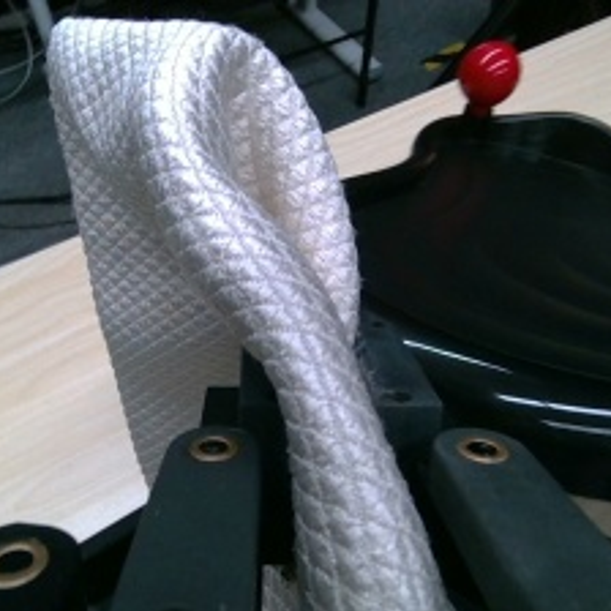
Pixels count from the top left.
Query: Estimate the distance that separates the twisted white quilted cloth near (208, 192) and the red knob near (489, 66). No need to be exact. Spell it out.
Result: twenty-seven centimetres
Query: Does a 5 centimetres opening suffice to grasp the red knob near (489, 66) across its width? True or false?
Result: true
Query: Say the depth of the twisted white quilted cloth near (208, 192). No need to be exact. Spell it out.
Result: eight centimetres
